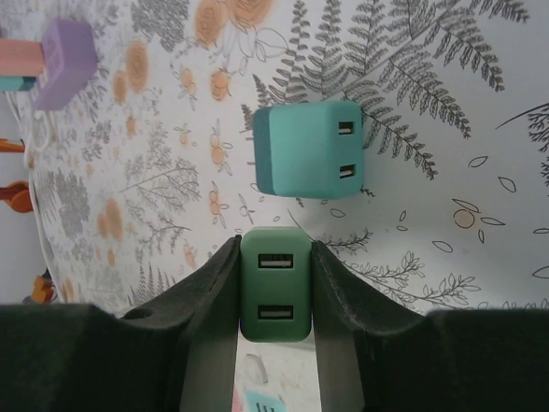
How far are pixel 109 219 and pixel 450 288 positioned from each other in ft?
1.201

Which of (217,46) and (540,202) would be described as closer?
(540,202)

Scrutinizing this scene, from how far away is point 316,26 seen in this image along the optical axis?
168 mm

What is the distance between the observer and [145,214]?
1.112 ft

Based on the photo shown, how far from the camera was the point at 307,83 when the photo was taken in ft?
0.583

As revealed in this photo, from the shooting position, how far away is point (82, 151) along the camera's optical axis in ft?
1.439

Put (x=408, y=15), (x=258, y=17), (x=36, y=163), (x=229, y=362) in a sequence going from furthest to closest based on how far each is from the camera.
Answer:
(x=36, y=163), (x=258, y=17), (x=408, y=15), (x=229, y=362)

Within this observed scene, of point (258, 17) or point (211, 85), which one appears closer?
point (258, 17)

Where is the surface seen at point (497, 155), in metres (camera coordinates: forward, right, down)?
(0.124, 0.077, -0.017)

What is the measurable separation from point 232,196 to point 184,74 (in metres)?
0.093

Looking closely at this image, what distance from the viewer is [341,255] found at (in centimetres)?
18.1

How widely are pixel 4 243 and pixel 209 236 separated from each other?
2.050ft

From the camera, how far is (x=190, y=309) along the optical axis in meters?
0.078

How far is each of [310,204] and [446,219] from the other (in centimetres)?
6.9

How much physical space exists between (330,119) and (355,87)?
0.028 metres

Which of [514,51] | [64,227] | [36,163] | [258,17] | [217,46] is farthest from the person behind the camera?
[36,163]

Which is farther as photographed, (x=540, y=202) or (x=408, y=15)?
(x=408, y=15)

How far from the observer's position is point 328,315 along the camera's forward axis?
0.078 meters

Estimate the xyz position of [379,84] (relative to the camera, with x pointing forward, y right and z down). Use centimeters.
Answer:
(15.1, 4.4, -5.0)

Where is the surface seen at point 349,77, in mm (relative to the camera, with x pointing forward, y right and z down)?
(160, 33, -57)

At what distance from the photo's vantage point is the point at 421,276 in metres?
0.152

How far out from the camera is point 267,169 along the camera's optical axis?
0.552 ft

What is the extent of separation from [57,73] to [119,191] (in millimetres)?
128
